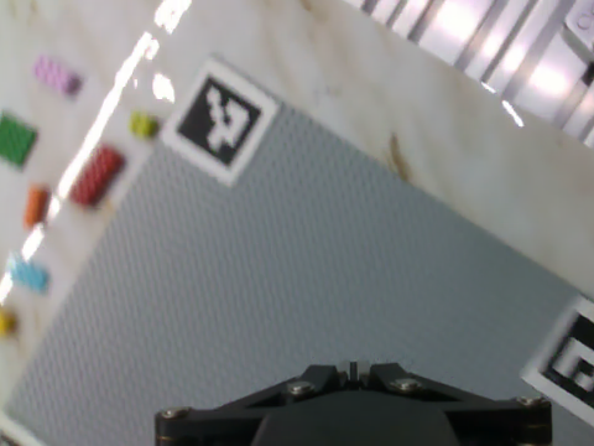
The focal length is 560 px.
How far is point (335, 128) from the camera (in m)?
0.41
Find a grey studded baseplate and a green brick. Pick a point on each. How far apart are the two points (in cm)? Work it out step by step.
Grey studded baseplate: at (292, 270), depth ≈ 41.0 cm
Green brick: at (11, 141), depth ≈ 43.1 cm
Difference in the image plane ≈ 23.8 cm
Depth difference = 43.1 − 41.0 = 2.1 cm
Distance = √(difference in the image plane² + depth difference²) = √(23.8² + 2.1²) = 23.9 cm
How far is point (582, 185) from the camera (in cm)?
39.2
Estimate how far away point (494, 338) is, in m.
0.39
